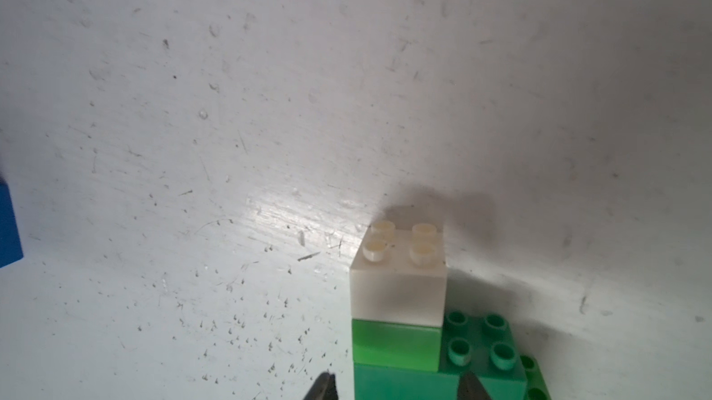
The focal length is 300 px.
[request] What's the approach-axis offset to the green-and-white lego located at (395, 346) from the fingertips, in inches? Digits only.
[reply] 0.6
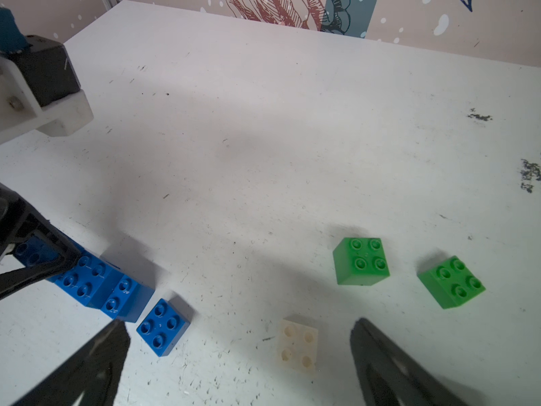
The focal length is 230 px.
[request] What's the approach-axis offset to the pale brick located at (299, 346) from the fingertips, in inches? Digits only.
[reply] 2.1
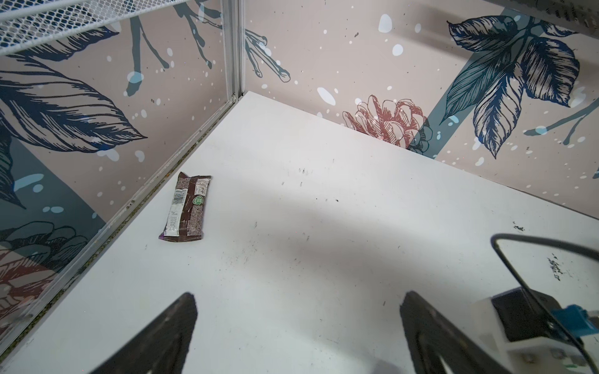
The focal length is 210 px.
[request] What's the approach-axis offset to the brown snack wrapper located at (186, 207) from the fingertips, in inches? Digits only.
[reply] 9.4
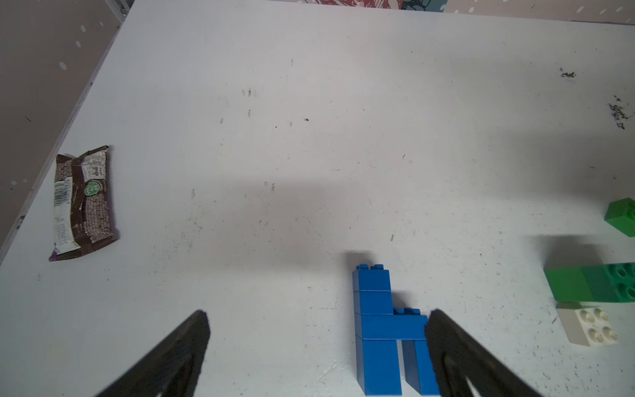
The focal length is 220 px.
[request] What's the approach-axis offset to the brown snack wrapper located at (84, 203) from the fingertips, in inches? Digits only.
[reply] 6.2
